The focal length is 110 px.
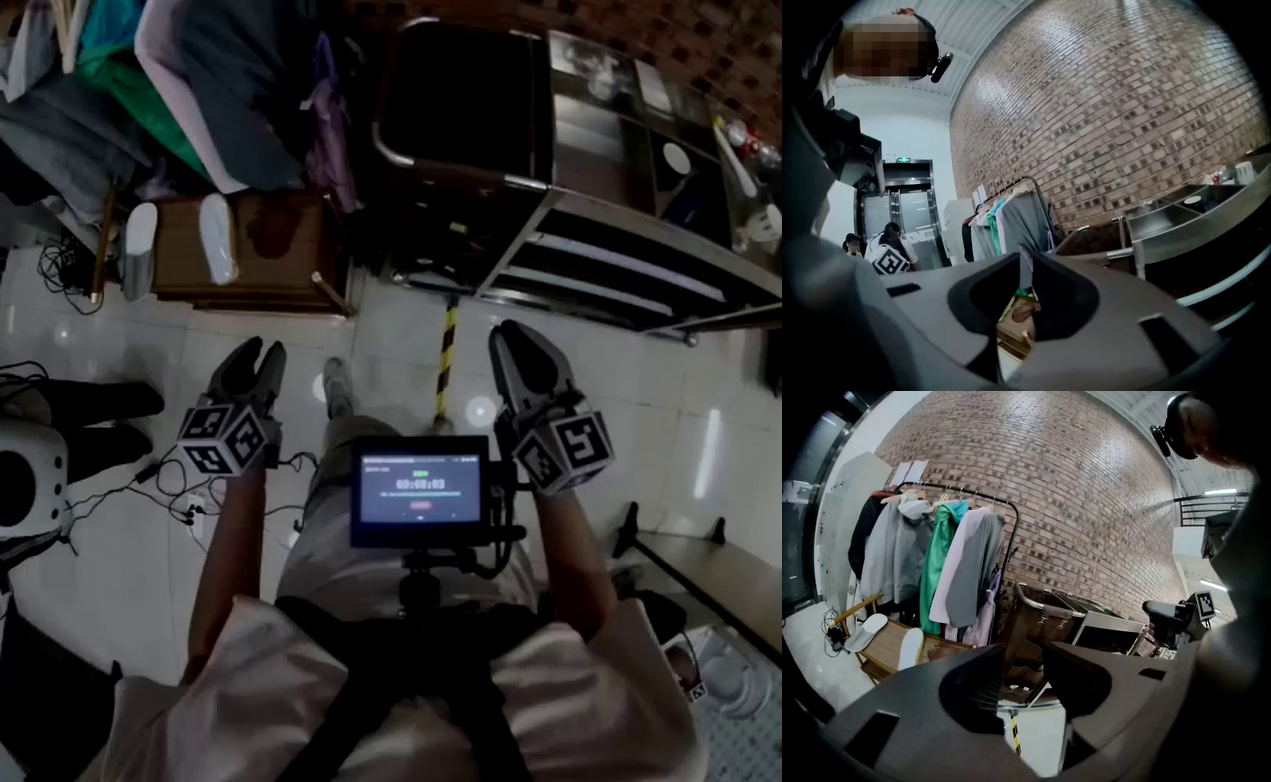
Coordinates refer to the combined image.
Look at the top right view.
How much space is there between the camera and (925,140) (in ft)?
8.611

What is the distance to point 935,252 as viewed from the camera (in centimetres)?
218.9

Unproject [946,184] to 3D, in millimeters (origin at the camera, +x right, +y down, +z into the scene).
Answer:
(-2156, -240, 2760)

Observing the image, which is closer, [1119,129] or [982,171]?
[1119,129]

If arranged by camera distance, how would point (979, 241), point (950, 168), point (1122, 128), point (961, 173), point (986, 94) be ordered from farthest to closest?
point (950, 168) → point (961, 173) → point (986, 94) → point (979, 241) → point (1122, 128)

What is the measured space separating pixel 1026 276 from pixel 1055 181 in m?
0.704

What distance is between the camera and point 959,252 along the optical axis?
157.5cm

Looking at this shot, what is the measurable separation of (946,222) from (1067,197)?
2.288 metres

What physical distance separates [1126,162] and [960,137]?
9.929ft

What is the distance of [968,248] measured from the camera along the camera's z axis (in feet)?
3.528

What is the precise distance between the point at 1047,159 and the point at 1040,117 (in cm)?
42.3

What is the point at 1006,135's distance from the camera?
4.175ft

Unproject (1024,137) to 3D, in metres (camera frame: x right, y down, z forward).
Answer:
(-0.022, -0.570, 1.096)

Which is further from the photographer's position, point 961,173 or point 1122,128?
point 961,173

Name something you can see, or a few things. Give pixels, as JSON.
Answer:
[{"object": "low wooden stand", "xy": [1011, 325]}, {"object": "cart", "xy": [1195, 217]}]

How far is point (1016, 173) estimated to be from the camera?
1208mm

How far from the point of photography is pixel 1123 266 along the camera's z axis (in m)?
0.241

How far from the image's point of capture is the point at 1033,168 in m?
1.056
